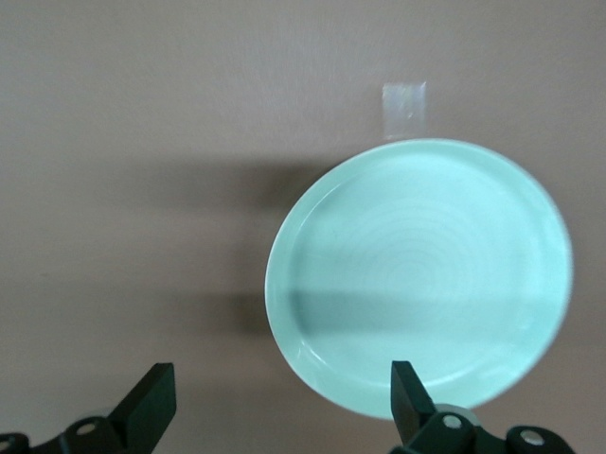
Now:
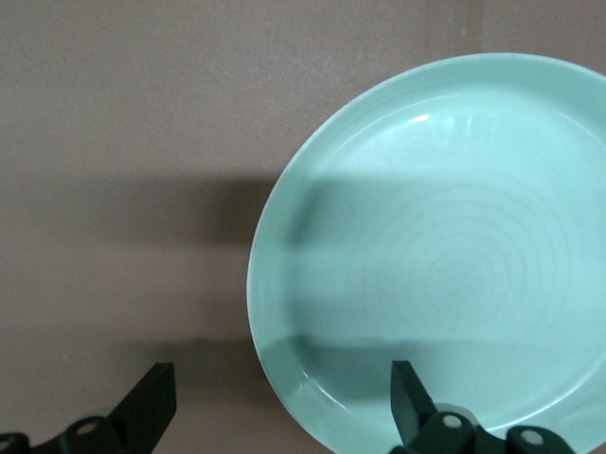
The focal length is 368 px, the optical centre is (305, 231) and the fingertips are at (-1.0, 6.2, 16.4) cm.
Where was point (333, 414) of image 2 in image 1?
[326, 373]
